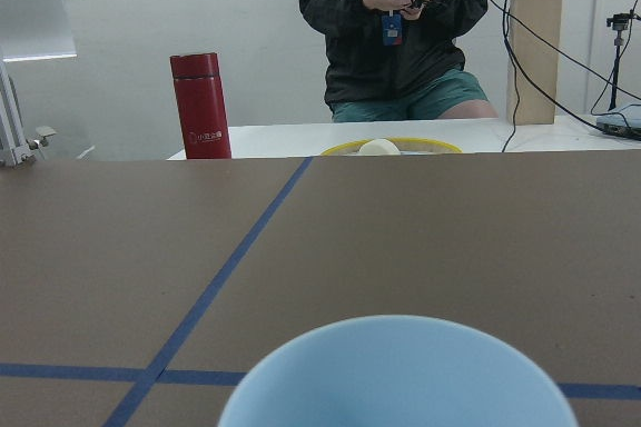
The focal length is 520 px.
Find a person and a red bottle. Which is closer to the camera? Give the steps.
Person: pixel (391, 19), depth ≈ 146.3 cm
Red bottle: pixel (201, 106), depth ≈ 71.3 cm
Depths: 71.3 < 146.3
Closer: red bottle
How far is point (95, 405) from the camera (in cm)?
24.8
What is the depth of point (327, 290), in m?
0.33
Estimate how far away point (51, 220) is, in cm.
48.6
